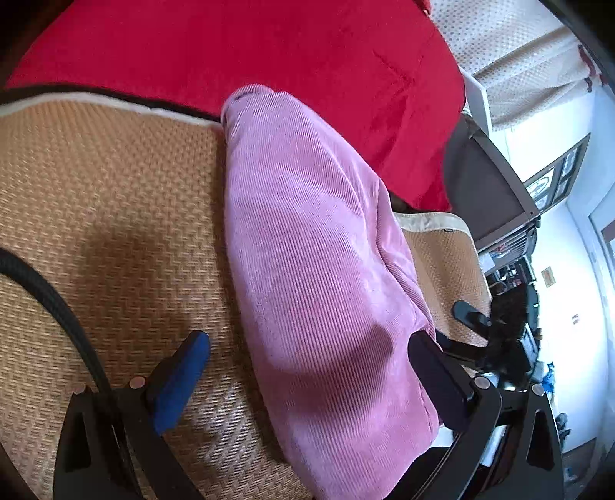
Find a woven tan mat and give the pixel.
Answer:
(96, 215)

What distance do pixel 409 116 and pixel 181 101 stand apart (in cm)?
48.5

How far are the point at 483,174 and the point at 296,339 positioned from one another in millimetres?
1068

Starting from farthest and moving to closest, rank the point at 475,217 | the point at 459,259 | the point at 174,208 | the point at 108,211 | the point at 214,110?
1. the point at 475,217
2. the point at 459,259
3. the point at 214,110
4. the point at 174,208
5. the point at 108,211

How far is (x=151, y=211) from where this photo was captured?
0.15 m

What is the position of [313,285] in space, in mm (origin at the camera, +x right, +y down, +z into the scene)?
(3, 11, 122)

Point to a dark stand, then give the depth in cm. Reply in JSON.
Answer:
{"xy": [484, 185], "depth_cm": 74.1}

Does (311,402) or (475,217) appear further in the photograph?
(475,217)

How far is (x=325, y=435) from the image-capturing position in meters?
0.10

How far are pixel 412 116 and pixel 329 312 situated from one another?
561 mm

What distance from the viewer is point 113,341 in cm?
9.8

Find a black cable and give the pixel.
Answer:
(49,304)

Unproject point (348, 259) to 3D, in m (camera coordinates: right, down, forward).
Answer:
(0.023, -0.003, 0.131)

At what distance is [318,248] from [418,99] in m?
0.57

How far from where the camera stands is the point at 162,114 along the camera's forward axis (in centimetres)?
18.7

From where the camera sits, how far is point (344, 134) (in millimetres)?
404

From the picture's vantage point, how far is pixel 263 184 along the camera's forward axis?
0.15 m

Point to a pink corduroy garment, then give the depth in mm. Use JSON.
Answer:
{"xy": [315, 269], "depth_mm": 125}

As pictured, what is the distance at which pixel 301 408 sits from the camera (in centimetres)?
10.5

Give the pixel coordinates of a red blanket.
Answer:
[268, 49]

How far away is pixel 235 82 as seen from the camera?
272mm

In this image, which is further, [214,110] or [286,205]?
[214,110]
